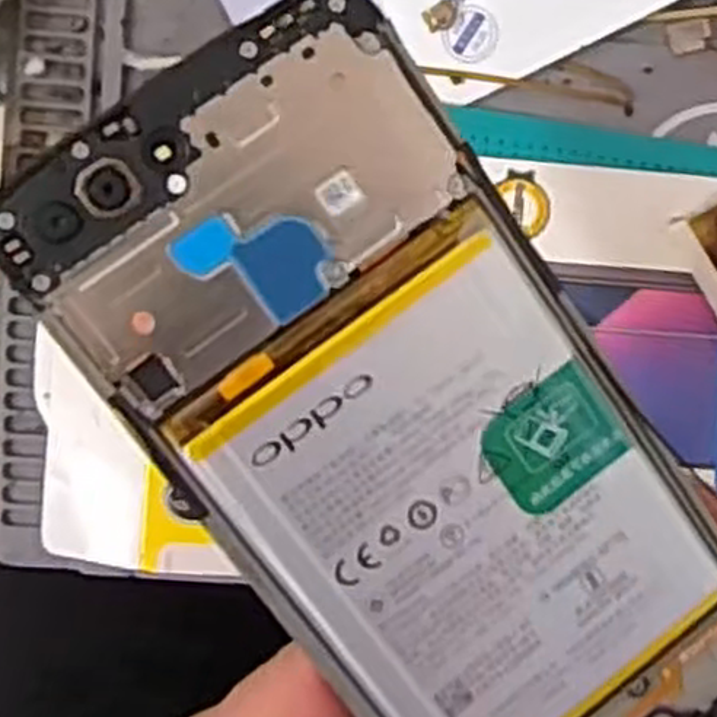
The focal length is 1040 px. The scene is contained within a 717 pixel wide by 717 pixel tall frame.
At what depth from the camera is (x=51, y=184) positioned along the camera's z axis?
0.162m

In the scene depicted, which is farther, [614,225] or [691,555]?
[614,225]

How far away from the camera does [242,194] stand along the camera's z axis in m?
0.166

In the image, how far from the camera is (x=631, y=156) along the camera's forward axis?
0.976 ft

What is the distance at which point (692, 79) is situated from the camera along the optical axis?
0.296 metres

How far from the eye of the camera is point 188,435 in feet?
0.556

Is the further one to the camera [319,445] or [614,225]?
[614,225]

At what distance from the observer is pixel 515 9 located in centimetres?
29.0

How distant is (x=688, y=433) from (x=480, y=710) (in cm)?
13.8

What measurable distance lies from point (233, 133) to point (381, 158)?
2.4 cm

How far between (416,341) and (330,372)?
0.050 feet

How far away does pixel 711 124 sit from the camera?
0.976ft

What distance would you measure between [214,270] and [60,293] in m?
0.023

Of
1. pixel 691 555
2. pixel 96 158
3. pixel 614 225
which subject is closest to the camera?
pixel 96 158

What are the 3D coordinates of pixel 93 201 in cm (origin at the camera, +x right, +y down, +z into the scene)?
(-4.0, -2.4, 16.3)

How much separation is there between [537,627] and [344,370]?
0.190 feet

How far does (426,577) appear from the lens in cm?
17.9

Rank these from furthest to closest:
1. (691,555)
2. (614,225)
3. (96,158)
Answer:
(614,225)
(691,555)
(96,158)

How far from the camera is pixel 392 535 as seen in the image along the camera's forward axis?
17.7cm

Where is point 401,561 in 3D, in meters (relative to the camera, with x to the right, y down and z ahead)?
(0.007, 0.034, 0.178)

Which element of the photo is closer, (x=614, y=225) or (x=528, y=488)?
(x=528, y=488)

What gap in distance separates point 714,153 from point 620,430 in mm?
150

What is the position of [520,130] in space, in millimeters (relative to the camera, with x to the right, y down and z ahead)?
(47, -66, 295)
